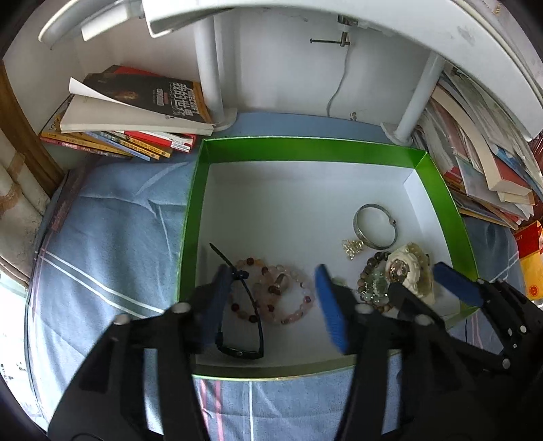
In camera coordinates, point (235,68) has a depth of 0.291 meters.
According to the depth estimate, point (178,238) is 0.213 meters from the camera.
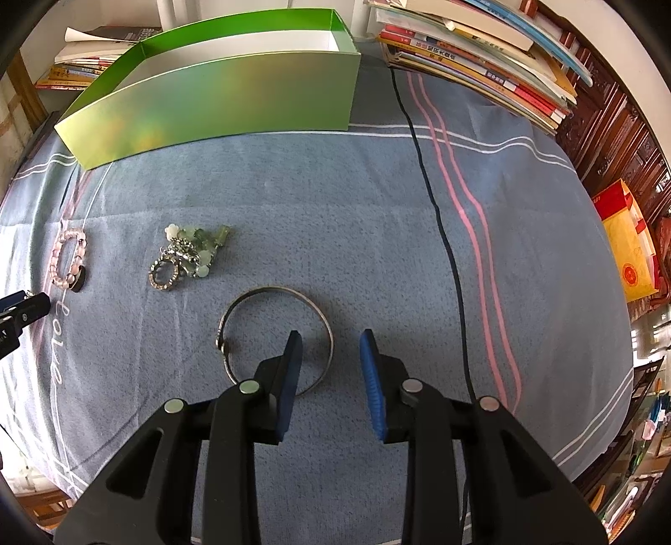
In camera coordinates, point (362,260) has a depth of 0.147 meters.
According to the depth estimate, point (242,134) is 0.181 meters from the camera.
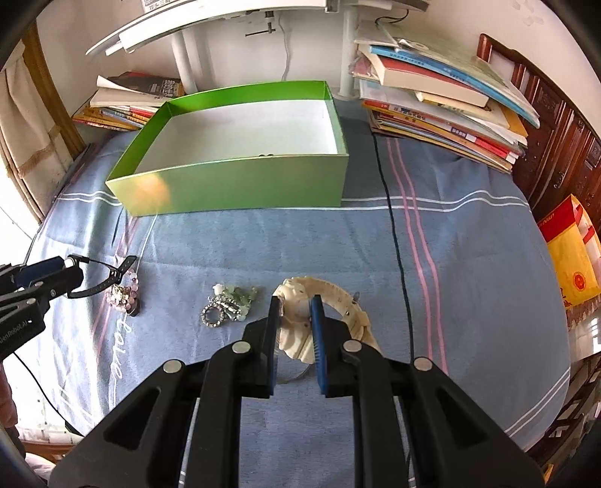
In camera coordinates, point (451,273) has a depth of 0.202 meters.
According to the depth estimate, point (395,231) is 0.232 meters from the camera.
